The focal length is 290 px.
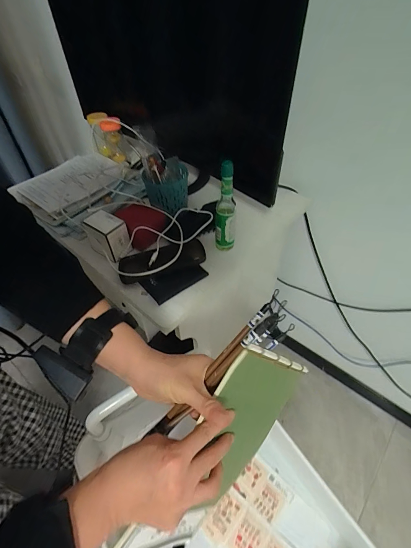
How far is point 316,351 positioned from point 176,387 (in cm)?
98.5

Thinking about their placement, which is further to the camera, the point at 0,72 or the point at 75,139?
the point at 75,139

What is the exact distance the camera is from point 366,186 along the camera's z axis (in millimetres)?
623

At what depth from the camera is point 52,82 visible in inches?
37.26

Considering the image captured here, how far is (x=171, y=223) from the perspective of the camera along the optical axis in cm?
62.3

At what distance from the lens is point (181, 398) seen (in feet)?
1.008

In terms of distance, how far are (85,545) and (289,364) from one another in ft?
0.869

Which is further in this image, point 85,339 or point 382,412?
point 382,412

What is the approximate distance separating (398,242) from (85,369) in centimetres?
76.9

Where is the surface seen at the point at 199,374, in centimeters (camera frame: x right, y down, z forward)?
(-0.7, 11.0, 32.3)

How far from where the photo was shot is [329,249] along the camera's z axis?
839 mm

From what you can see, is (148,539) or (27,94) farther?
(27,94)

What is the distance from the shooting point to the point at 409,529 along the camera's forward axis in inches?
36.11

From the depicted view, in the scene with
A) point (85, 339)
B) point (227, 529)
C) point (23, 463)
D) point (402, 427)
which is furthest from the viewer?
point (402, 427)

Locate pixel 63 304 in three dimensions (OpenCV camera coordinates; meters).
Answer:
(-0.183, 0.039, 0.377)

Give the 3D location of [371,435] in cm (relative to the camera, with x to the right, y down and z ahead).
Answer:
(60.7, 59.2, 107.5)

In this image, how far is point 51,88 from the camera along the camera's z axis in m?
0.954

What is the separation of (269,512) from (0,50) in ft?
4.006

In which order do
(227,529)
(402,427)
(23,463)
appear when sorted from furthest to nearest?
(402,427)
(23,463)
(227,529)

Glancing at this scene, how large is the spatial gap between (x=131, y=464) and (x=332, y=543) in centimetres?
34.2

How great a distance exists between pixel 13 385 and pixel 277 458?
55.9cm

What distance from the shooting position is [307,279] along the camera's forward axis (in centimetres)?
95.4

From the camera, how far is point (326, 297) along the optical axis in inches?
37.12
